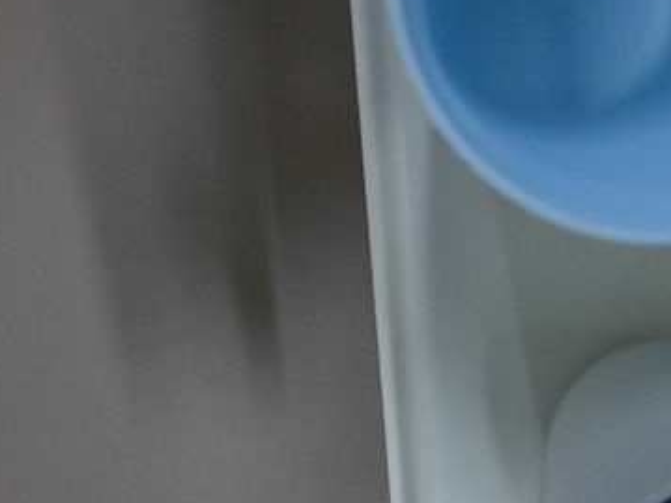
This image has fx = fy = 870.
### Find the distance between pixel [165, 57] and the camera. A rough figure will do. Tell me briefly.
That's 0.19 meters.

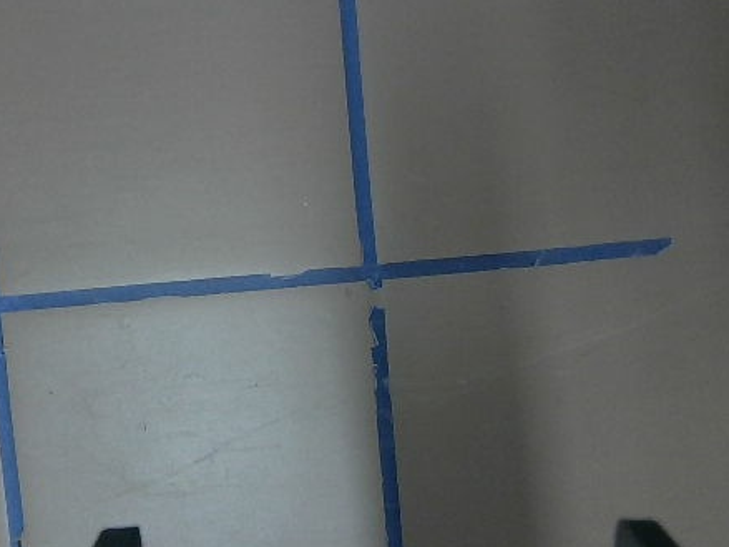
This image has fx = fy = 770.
### Find the distance between pixel [145, 298] and the camera. A rough figure will do. Tell me briefly.
That's 0.47 meters.

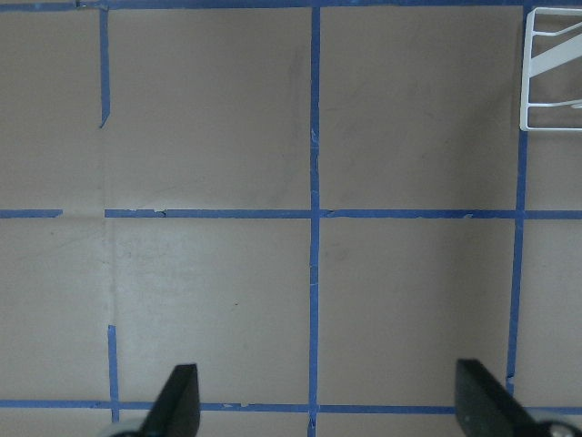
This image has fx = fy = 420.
### Find the distance between pixel [359, 125] and the camera. A rough figure will do. Tell me briefly.
That's 0.49 meters.

